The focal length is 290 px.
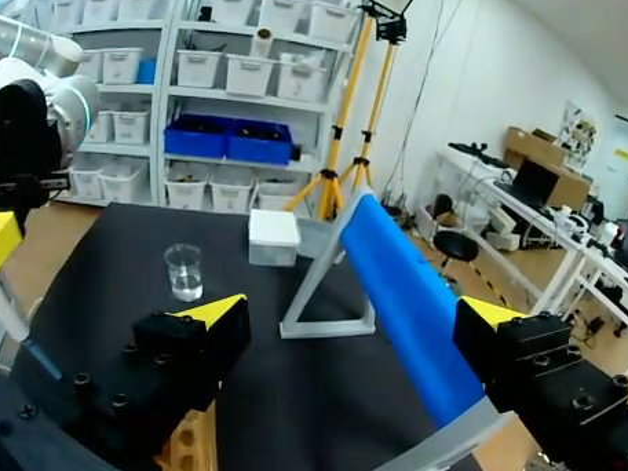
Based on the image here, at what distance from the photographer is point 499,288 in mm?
1958

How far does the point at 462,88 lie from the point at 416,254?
9.198ft

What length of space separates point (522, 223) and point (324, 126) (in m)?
2.317

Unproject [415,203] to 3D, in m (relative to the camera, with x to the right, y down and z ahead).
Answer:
(1.043, -0.326, 2.867)

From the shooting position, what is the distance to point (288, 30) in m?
1.452

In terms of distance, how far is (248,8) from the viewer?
4.488 ft

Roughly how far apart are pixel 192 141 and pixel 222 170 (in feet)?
1.600

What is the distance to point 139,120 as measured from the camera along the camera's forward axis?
62.50 inches

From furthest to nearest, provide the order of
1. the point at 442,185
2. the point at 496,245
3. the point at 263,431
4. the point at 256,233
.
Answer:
the point at 442,185
the point at 496,245
the point at 256,233
the point at 263,431

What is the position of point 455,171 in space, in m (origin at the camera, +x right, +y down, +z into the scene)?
(1.438, -0.638, 2.675)

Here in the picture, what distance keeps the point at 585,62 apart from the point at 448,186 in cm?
311.4

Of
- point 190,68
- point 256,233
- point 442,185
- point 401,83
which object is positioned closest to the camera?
point 256,233

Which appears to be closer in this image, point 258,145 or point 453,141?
point 258,145

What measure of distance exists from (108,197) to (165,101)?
2.764 feet

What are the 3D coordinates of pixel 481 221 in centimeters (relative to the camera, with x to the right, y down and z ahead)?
(159.0, -10.5, 245.5)

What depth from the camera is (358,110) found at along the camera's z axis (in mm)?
2223

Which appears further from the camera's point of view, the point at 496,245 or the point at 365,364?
the point at 496,245

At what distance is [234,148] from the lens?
1707 millimetres

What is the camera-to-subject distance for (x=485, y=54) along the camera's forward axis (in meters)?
2.092

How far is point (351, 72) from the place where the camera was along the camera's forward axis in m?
1.517

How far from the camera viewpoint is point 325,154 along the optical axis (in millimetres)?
2155

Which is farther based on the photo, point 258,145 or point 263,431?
point 258,145

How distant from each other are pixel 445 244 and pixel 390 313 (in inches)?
64.86
